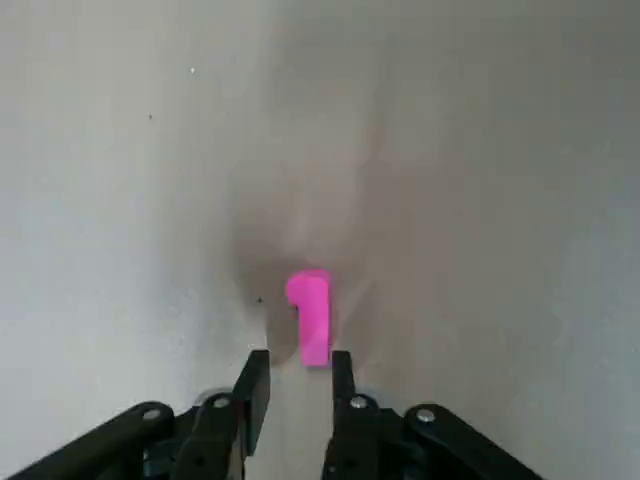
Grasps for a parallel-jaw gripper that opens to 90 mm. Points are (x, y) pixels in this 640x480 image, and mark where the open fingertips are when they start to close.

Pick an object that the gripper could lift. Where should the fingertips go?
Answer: [[265, 313], [355, 315]]

